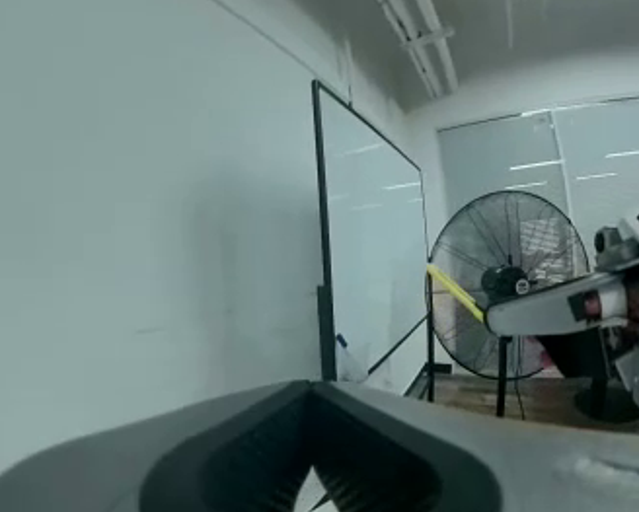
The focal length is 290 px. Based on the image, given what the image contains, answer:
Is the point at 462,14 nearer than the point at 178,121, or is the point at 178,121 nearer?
the point at 178,121

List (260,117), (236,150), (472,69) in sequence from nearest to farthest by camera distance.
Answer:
(236,150) < (260,117) < (472,69)

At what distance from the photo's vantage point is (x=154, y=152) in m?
0.653

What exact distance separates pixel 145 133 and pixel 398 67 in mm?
2855

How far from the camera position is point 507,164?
7.245ft

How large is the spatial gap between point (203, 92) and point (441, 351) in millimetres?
2675

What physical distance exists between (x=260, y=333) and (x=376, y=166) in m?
0.743

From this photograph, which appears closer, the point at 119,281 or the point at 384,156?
the point at 119,281

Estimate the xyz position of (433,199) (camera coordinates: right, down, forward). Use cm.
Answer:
(102.9, -49.9, 253.5)

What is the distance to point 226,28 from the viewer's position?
84.4 centimetres

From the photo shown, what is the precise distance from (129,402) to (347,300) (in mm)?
608

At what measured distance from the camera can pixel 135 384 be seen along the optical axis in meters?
0.586

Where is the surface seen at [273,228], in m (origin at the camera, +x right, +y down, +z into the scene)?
(-0.161, -0.095, 1.020)

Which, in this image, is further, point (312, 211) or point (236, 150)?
point (312, 211)

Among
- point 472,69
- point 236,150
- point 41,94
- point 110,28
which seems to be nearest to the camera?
point 41,94

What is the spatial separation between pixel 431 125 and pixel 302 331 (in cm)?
233.1

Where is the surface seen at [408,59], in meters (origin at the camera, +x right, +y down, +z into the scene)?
(0.920, -1.973, 2.556)

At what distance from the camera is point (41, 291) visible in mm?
438

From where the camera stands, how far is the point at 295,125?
1.159 metres

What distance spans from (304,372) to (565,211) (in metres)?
2.359

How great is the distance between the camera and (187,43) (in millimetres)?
717

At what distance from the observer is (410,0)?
1.445 m

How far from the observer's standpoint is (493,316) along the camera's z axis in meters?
0.216
